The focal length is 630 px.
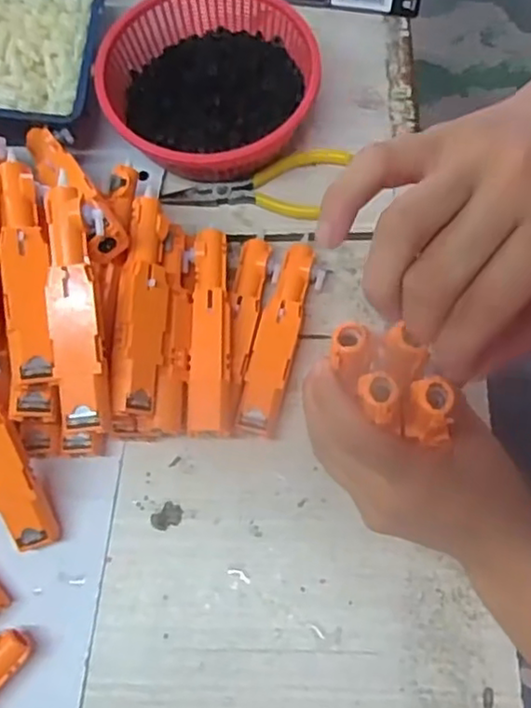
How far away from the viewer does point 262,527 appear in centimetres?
35.8

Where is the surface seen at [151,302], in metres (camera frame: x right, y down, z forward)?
(-0.060, -0.029, 0.339)

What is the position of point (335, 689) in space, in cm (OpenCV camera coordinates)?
(3.7, 17.1, 32.9)

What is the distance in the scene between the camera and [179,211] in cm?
41.0

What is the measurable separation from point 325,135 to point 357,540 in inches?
10.16

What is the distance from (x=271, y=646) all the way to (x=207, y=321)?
0.177m

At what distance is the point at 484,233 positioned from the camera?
0.650 ft

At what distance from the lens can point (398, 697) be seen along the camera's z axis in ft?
1.067

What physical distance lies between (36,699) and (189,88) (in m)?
0.373

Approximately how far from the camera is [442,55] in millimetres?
1293

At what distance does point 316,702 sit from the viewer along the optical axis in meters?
0.328

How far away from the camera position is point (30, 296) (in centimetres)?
32.0

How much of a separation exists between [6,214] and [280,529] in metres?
0.223

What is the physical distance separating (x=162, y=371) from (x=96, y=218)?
8.5 cm

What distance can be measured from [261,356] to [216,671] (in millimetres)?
169

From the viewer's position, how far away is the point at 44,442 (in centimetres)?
36.3

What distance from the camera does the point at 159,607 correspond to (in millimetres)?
347

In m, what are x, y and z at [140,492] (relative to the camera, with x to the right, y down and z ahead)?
(-0.071, 0.078, 0.368)
